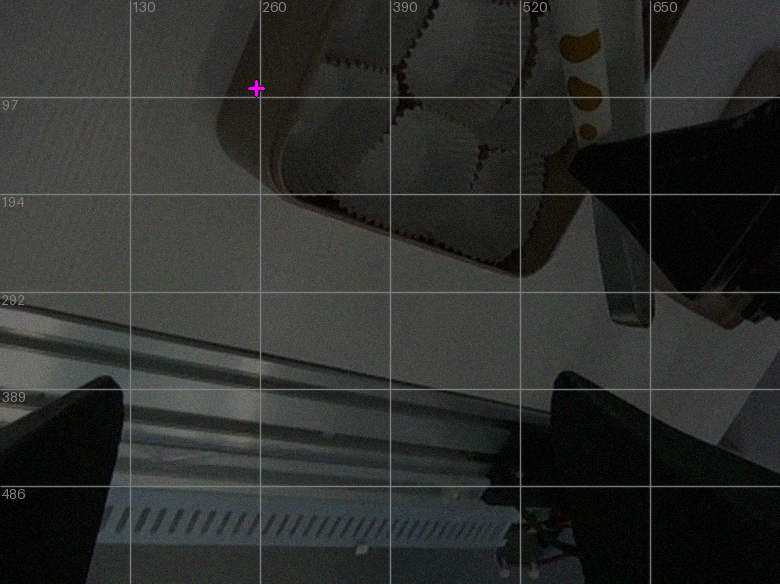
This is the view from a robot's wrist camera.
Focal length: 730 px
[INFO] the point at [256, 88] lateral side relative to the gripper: Left.
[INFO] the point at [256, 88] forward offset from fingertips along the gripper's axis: 17.9 cm.
